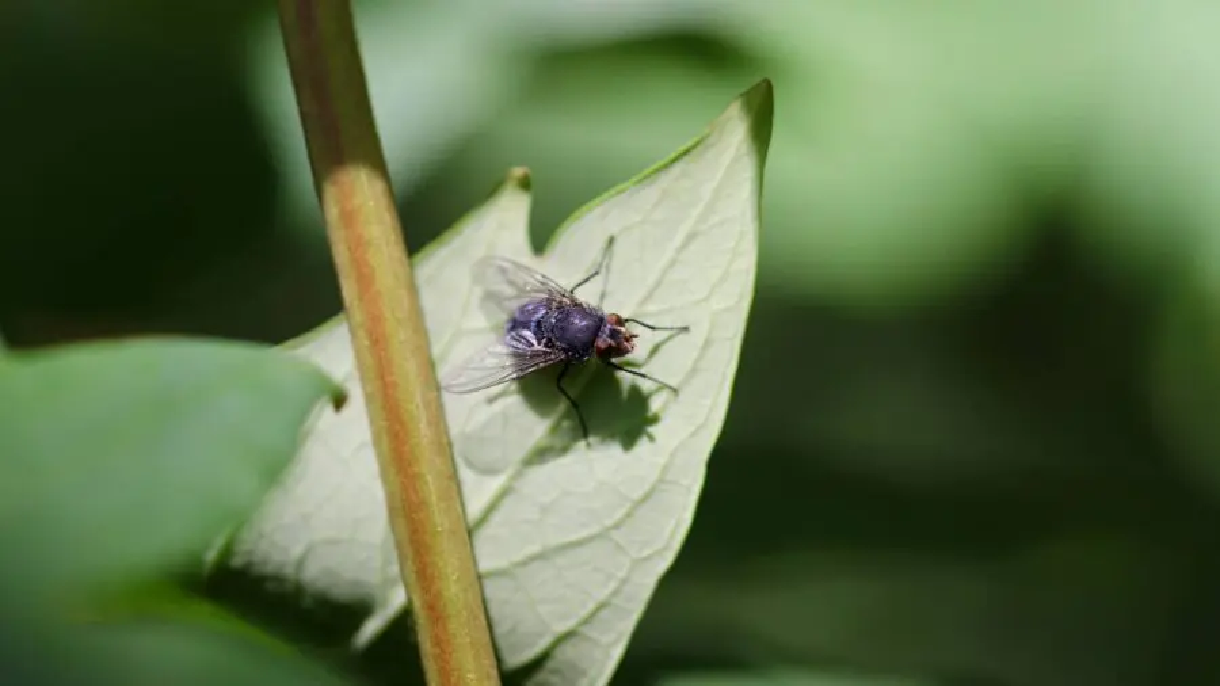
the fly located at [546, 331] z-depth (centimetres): 12.2
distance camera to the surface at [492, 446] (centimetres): 10.5
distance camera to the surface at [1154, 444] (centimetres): 15.4
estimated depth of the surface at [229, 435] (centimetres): 8.6
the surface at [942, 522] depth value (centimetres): 15.2
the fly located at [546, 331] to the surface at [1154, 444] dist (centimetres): 5.5
